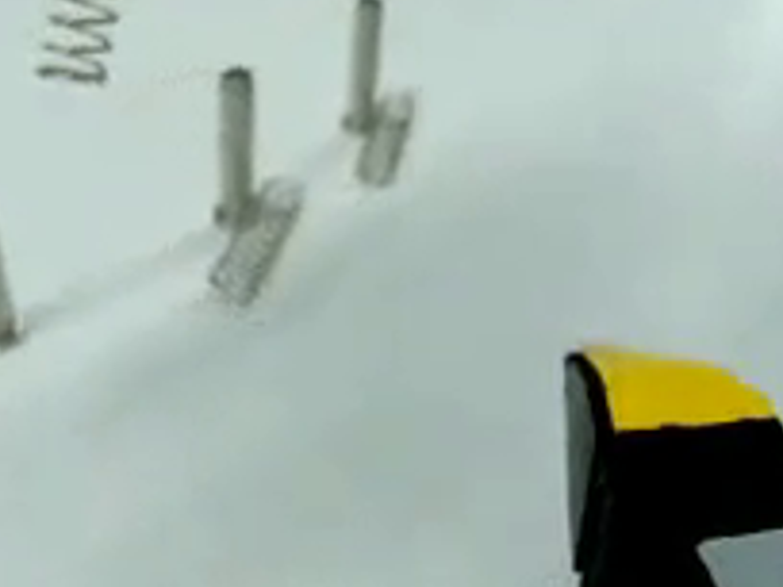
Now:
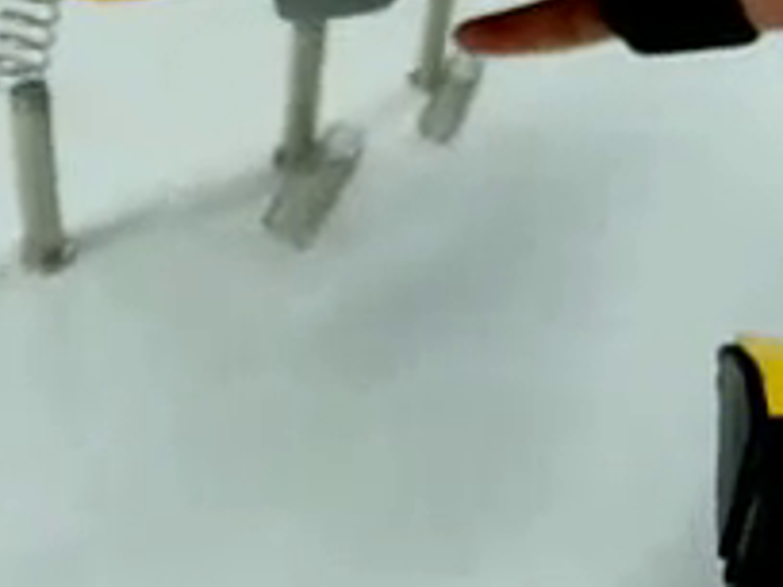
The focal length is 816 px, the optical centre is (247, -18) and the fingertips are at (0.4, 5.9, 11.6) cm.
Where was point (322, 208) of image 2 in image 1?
[267, 259]
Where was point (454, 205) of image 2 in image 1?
[398, 244]
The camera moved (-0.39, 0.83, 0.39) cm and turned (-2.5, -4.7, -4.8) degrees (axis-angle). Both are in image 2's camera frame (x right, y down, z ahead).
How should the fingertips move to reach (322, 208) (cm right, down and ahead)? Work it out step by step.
In image 1: (267, 259)
Lens distortion: too large to triangulate
Depth ≈ 25.5 cm
Right of the camera ≈ 2.4 cm
Down from the camera ≈ 7.3 cm
From the fingertips = (right, down, depth) - fingertips = (2.4, 7.3, 25.5) - (0.4, 5.9, 11.6) = (2.0, 1.4, 13.9) cm
Would the fingertips close on that exact spot? no
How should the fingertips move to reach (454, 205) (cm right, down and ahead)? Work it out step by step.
In image 1: (398, 244)
Lens distortion: too large to triangulate
Depth ≈ 26.4 cm
Right of the camera ≈ 7.0 cm
Down from the camera ≈ 7.6 cm
From the fingertips = (right, down, depth) - fingertips = (7.0, 7.6, 26.4) - (0.4, 5.9, 11.6) = (6.6, 1.7, 14.8) cm
Would the fingertips close on that exact spot? no
